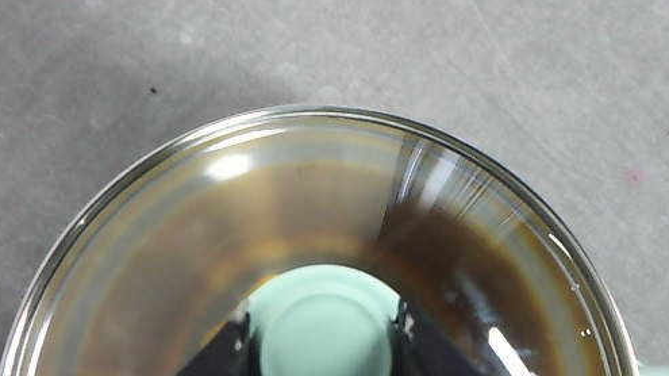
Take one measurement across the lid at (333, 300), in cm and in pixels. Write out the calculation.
Real span ≈ 15.5 cm
Opposite edges: (22, 304), (609, 297)
Span in the image = sqrt((609 - 22)^2 + (304 - 297)^2) = 587 px
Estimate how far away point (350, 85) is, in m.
0.357
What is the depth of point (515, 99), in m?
0.355
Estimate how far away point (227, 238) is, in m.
0.180
